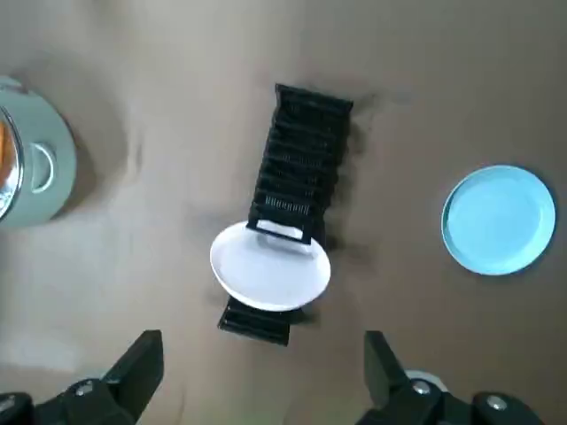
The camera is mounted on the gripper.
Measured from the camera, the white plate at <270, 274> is 20.9 inches away.
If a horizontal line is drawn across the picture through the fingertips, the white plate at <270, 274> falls above it.
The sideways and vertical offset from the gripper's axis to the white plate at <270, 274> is 0.6 inches left and 3.2 inches down.
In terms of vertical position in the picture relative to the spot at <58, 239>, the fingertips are further down.
